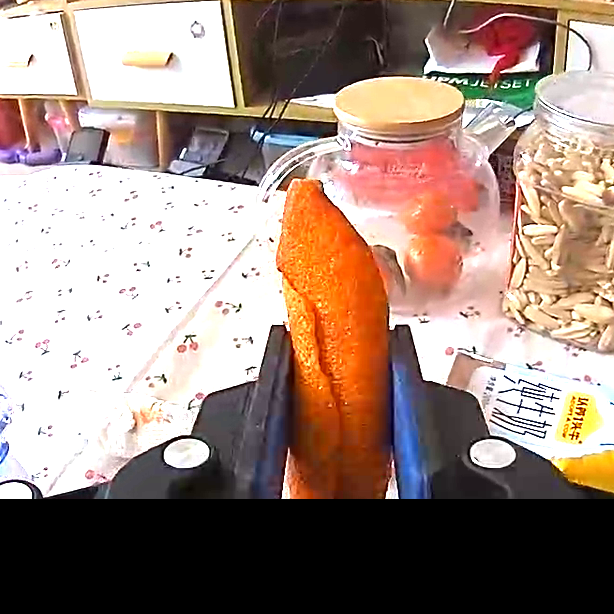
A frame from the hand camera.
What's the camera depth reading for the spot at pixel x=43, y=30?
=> 1.069 m
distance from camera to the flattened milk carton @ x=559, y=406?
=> 0.260 m
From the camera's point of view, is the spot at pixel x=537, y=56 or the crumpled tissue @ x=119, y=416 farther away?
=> the spot at pixel x=537, y=56
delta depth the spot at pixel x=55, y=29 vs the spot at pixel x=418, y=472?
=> 0.980 m
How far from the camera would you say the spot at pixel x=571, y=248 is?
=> 0.302 m
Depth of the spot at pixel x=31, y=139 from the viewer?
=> 1.363 m
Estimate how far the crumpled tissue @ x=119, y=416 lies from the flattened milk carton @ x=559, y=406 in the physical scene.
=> 0.224 m
